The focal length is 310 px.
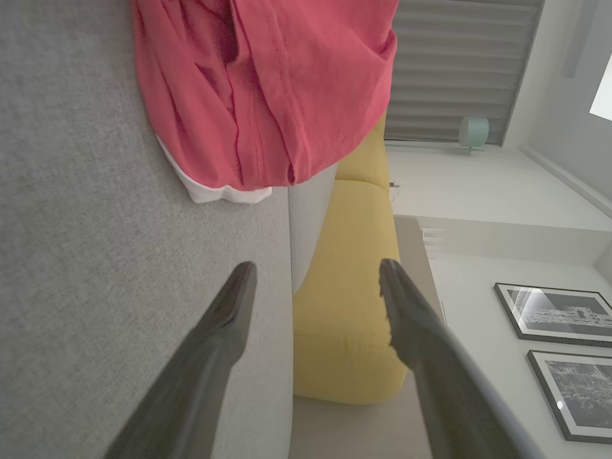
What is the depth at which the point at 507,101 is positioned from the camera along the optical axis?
3341 millimetres

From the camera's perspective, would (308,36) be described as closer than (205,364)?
No

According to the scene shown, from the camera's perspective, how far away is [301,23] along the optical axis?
149 mm

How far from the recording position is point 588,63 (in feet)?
8.615

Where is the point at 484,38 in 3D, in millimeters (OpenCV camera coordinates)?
(1795, -1922, 3083)

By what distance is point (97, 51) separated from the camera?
11.9 centimetres

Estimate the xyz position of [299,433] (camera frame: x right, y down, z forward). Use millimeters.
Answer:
(-19, 593, 869)

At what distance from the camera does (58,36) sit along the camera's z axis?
0.105 meters

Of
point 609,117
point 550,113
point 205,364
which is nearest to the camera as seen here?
point 205,364

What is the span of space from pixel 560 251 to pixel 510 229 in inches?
16.28

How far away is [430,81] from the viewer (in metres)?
3.347

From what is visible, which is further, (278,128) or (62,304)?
(278,128)

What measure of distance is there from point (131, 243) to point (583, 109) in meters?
3.745

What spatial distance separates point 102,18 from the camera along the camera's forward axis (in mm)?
120

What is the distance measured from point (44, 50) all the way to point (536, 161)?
12.725 ft

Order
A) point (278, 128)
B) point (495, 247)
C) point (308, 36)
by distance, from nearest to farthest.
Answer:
1. point (308, 36)
2. point (278, 128)
3. point (495, 247)

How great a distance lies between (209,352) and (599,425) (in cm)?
170.7

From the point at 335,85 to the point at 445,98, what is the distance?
150.07 inches

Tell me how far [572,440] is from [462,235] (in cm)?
124.9

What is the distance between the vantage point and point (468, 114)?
136.16 inches

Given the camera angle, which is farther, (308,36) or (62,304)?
(308,36)

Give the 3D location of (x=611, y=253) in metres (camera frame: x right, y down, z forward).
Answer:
(1.994, 0.153, 1.899)

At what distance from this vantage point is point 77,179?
11.8 cm
